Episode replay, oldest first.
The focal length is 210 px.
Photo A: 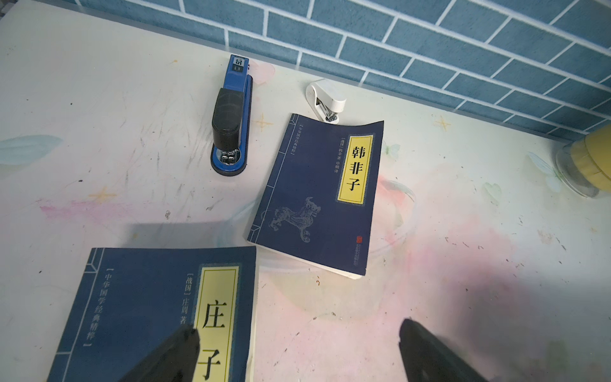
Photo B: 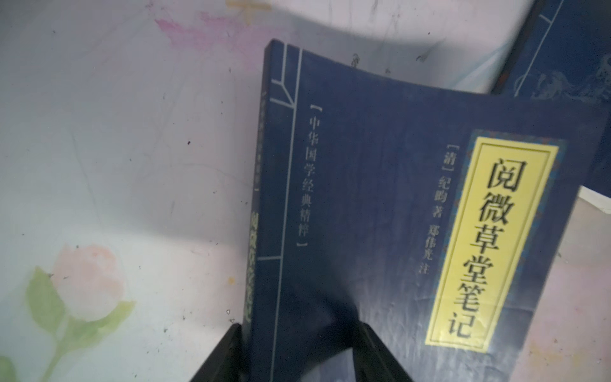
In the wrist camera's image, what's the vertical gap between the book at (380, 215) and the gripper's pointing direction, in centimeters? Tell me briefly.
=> Just 4.2 centimeters up.
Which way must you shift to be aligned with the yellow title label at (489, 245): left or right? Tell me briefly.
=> Right, no doubt.
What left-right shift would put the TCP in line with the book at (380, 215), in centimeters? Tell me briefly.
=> Roughly 3.5 centimeters right for the book at (380, 215).
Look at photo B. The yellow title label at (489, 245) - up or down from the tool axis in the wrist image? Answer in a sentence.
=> I'd say up.
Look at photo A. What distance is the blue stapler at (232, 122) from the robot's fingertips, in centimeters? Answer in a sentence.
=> I estimate 18.5 centimeters.
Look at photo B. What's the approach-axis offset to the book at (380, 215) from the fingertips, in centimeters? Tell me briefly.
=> Around 1.9 centimeters to go.
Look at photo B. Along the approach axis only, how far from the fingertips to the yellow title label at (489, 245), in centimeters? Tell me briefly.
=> Close to 1.4 centimeters.
